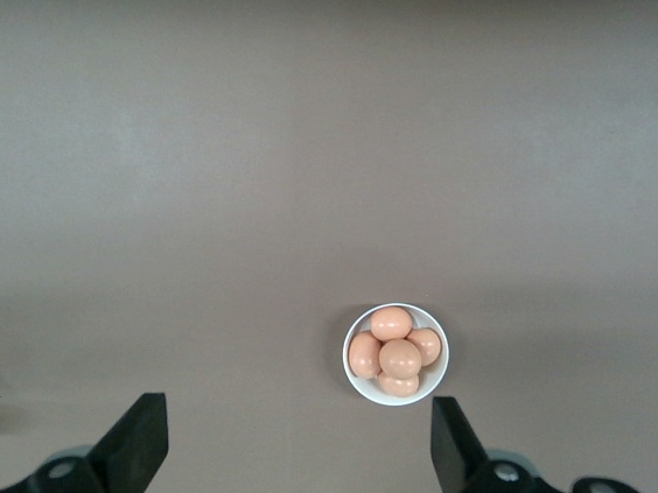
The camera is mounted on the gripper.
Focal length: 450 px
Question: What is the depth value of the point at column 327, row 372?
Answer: about 22.0 inches

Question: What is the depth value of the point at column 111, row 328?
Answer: about 21.9 inches

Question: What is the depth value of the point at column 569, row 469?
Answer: about 22.3 inches

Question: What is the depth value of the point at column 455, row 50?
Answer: about 20.5 inches

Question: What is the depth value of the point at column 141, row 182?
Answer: about 21.2 inches

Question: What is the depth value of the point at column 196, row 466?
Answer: about 22.6 inches

